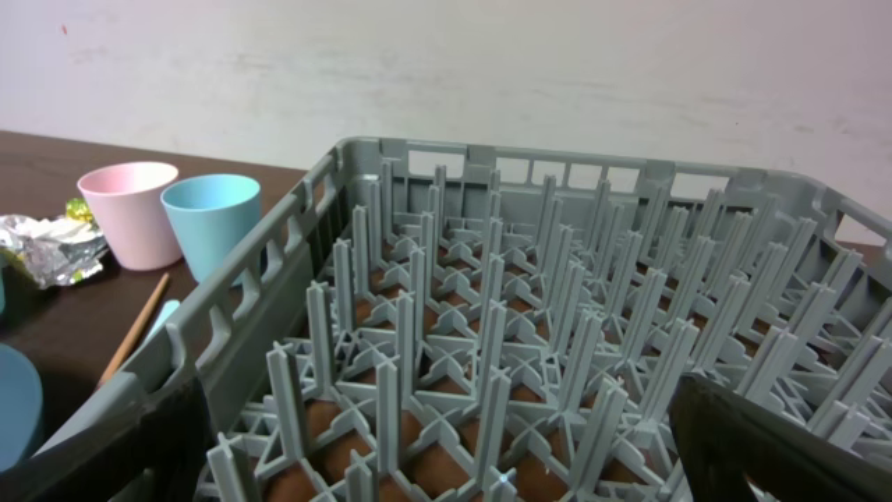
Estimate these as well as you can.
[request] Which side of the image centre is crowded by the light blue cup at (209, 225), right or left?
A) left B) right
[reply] A)
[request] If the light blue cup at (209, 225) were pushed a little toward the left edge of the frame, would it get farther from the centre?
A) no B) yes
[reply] B)
